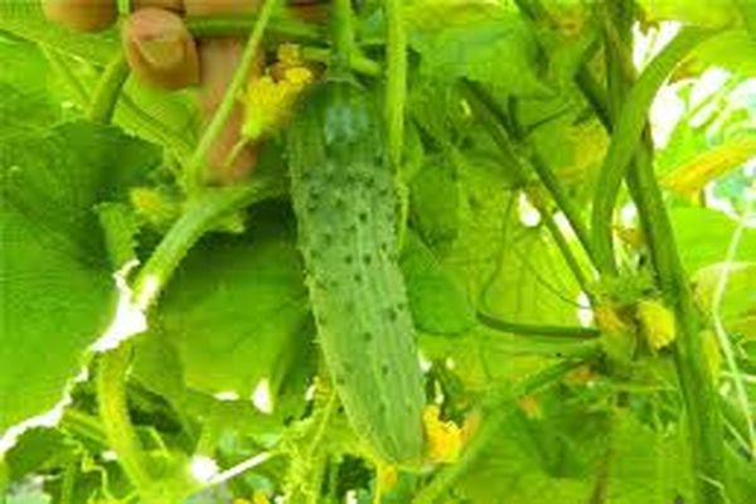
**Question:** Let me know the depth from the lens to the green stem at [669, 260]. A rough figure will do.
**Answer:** 84 centimeters

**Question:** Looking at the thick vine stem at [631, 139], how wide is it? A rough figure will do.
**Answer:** 1 centimeter

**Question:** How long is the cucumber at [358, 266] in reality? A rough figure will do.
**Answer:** 12 centimeters

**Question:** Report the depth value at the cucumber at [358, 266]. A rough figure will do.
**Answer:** 76 centimeters

